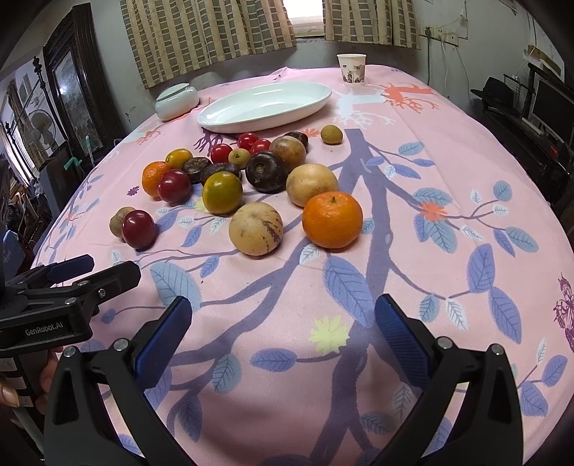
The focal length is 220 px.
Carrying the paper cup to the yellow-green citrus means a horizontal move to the left in the frame.
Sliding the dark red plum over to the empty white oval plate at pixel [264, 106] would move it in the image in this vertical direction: up.
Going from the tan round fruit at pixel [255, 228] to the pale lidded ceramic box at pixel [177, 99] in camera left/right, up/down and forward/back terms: 0.27 m to the left, 0.37 m up and 0.32 m forward.
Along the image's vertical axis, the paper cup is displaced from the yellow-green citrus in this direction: up.
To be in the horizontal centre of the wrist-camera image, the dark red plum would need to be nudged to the right.
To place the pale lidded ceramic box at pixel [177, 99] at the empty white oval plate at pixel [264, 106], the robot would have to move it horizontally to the right in the image.
